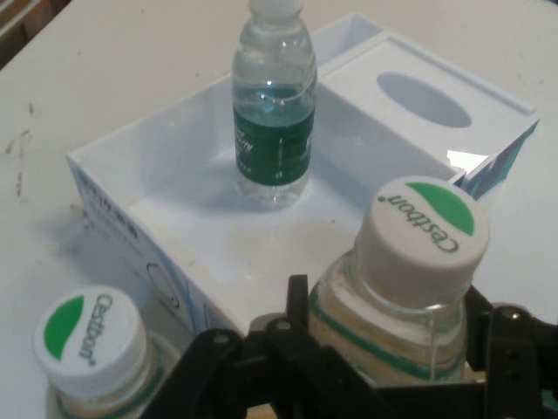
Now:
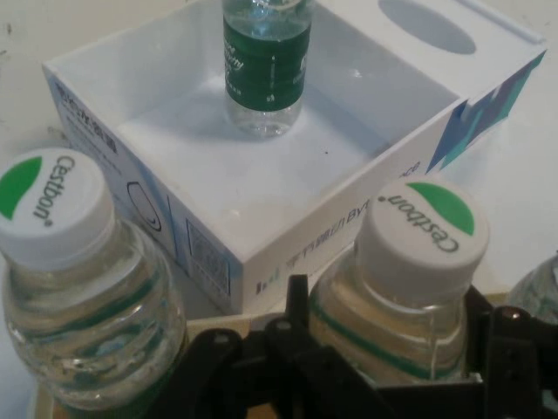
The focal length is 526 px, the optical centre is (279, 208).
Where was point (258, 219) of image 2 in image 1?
[270, 290]
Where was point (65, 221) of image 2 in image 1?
[107, 359]
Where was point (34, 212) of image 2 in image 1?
[80, 352]
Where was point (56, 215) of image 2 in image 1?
[98, 354]
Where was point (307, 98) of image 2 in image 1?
[314, 167]
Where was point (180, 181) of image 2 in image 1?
[195, 254]
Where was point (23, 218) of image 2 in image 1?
[71, 359]
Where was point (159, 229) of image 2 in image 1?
[177, 305]
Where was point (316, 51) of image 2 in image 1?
[320, 125]
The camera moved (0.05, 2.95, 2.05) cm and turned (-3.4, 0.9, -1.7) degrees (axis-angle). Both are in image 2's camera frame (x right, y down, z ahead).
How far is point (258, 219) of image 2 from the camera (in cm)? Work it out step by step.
In image 1: (270, 290)
Lens distortion: small
Without the rotation = (270, 290) rotated by (3.4, -0.9, 1.7) degrees = (260, 258)
Shift in y = 258 - 219 = 39 px
Pixels from centre = 258 - 208 = 50 px
Depth = (focal length * move down - pixels from centre * move ahead) / shift = (526 * 2.95 - 50 * 2.05) / 39 = (1551.7 - 102.5) / 39 = 1449.2 / 39 = 37.2 cm
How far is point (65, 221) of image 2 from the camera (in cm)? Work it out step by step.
In image 1: (107, 359)
Lens distortion: small
Without the rotation = (107, 359) rotated by (3.4, -0.9, 1.7) degrees = (97, 321)
Shift in y = 321 - 221 = 100 px
Pixels from centre = 321 - 208 = 113 px
Depth = (focal length * move down - pixels from centre * move ahead) / shift = (526 * 2.95 - 113 * 2.05) / 100 = (1551.7 - 231.65) / 100 = 1320.05 / 100 = 13.2 cm
